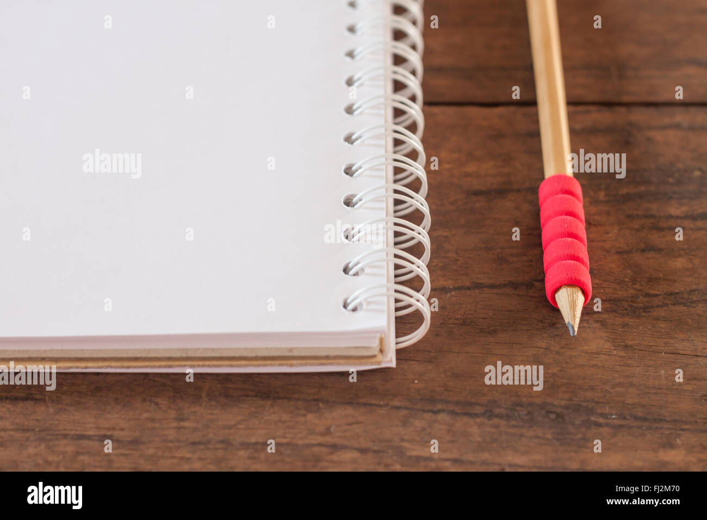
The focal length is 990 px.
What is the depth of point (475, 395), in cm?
23.4
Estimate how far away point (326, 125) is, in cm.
25.1
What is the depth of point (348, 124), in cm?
25.2
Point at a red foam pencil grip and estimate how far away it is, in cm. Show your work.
Position in the image: (564, 235)
Edges: (558, 174), (584, 303)
Size in the image = √((584 − 558)² + (303 − 174)²) = 132 px
Real size ≈ 3.2 cm
Depth = focal length × real size / size in the image = 990 × 3.2 / 132 = 24.0 cm
